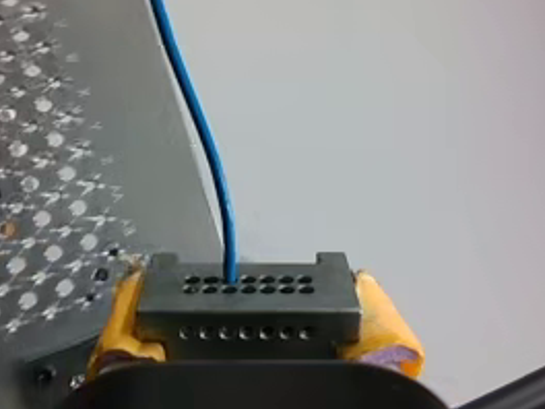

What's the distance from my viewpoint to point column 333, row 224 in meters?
0.404 m.
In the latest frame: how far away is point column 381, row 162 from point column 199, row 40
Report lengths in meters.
0.142 m or so.
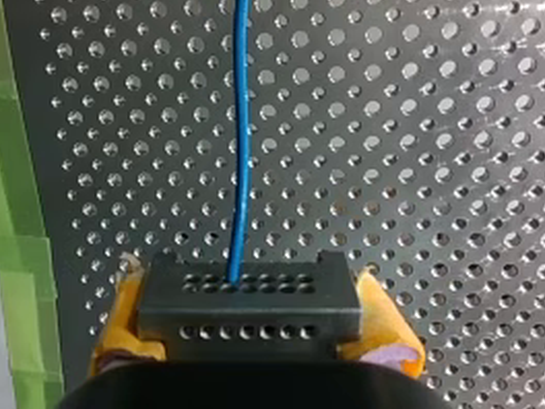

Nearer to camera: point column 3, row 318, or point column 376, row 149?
Point column 376, row 149 is the nearer one.
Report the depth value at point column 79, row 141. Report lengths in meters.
Point column 79, row 141 sits about 0.384 m away.
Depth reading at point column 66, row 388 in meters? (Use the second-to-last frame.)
Roughly 0.329 m.
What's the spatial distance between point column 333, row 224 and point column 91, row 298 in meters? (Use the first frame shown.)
It's about 0.159 m.
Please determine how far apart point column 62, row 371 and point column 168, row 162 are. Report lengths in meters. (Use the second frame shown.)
It's about 0.182 m.
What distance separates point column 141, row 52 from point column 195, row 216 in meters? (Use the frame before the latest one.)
They're about 0.099 m apart.
